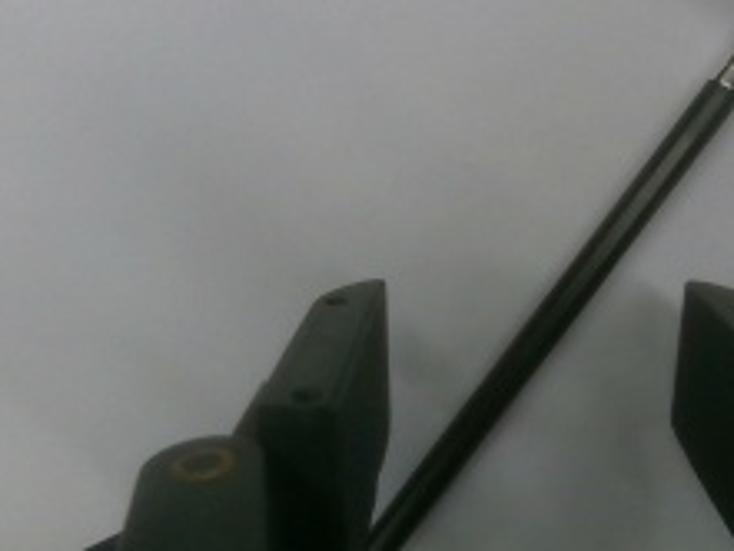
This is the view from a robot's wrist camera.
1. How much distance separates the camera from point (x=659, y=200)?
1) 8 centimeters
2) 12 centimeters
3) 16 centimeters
2)
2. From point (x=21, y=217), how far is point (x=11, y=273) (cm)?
1 centimeter.
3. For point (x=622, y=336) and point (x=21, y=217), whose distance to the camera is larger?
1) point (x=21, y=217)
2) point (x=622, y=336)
1)
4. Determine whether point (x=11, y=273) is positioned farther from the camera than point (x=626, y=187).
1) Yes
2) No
1)
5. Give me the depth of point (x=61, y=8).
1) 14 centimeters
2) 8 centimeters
1)
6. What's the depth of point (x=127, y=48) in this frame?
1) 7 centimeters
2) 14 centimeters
2)
